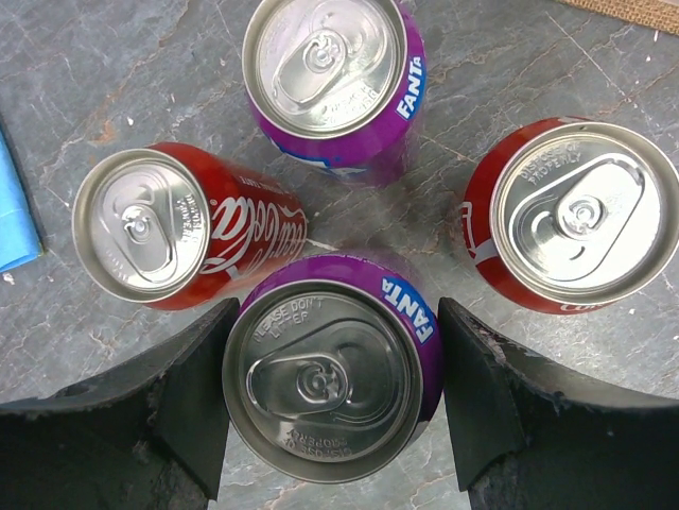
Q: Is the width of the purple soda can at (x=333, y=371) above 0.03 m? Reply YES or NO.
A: YES
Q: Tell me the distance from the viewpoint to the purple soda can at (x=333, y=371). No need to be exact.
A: The purple soda can at (x=333, y=371) sits about 11 cm away.
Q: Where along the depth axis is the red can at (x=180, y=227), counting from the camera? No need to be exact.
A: It's roughly 14 cm from the lens.
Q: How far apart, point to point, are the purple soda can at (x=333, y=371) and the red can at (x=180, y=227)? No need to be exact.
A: Straight line: 7 cm.
